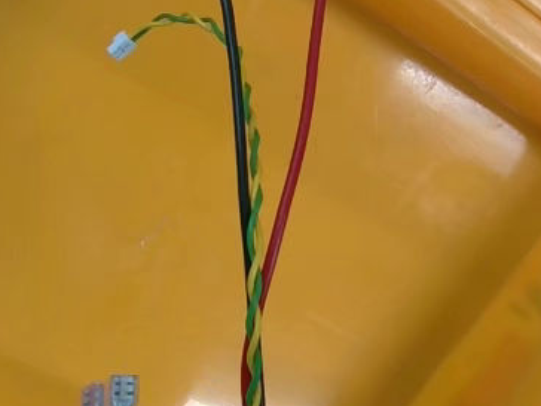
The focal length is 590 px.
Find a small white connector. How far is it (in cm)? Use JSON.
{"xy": [121, 48], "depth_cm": 24.1}
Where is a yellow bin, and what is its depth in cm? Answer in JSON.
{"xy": [455, 256], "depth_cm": 28.7}
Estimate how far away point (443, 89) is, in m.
0.262
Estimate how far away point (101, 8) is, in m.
0.239
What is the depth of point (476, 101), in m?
0.266
